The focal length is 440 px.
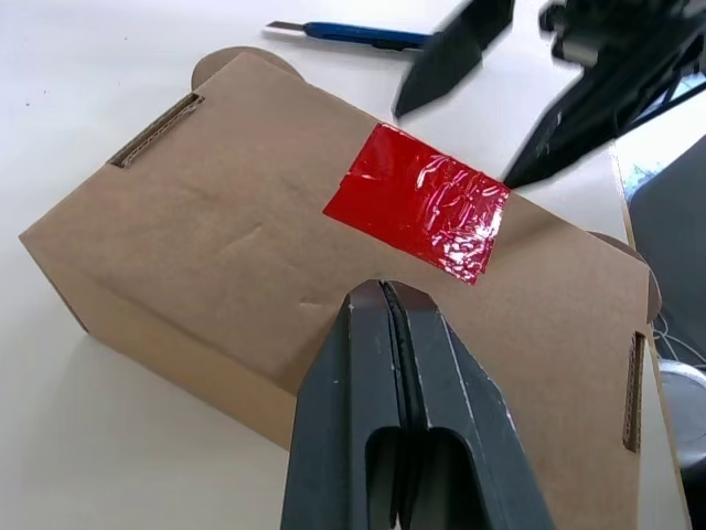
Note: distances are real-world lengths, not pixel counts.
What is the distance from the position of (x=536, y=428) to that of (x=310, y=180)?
0.275ft

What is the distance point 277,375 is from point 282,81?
3.70 inches

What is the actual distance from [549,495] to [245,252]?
3.43 inches

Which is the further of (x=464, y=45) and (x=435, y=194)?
(x=464, y=45)

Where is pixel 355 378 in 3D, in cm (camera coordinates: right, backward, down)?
(0.0, -6.2, 1.6)

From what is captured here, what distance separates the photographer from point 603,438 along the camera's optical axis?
101 mm

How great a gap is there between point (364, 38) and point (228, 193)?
0.19 m

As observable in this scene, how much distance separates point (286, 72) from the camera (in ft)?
0.46

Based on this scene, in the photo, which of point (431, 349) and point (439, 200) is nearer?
point (431, 349)

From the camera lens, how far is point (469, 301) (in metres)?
0.11

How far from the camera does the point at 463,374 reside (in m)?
0.06

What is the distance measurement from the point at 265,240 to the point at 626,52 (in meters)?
0.14

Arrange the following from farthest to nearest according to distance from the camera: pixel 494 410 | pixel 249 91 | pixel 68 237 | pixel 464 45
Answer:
pixel 464 45 → pixel 249 91 → pixel 68 237 → pixel 494 410

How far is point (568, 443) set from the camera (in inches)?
3.94

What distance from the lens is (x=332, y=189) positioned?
0.392 ft

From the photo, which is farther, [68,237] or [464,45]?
[464,45]

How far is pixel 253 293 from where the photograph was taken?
0.321 ft

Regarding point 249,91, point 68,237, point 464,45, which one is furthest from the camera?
point 464,45

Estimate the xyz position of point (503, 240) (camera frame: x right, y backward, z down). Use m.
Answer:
(0.043, -0.125, -0.007)

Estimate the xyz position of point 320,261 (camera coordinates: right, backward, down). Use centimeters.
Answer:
(-0.8, -10.6, -0.1)

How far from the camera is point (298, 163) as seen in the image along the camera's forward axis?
0.12 metres

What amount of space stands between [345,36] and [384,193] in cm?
17.1

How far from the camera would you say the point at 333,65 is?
0.774ft
